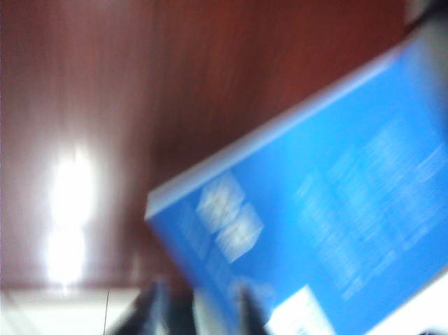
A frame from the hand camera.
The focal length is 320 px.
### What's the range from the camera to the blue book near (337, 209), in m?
0.226 m

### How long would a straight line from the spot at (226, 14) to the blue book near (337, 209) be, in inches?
6.4 in

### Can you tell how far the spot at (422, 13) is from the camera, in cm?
27.7 cm

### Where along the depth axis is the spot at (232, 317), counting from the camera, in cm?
20.7 cm

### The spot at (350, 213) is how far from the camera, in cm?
23.0 cm

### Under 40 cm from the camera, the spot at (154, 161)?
yes

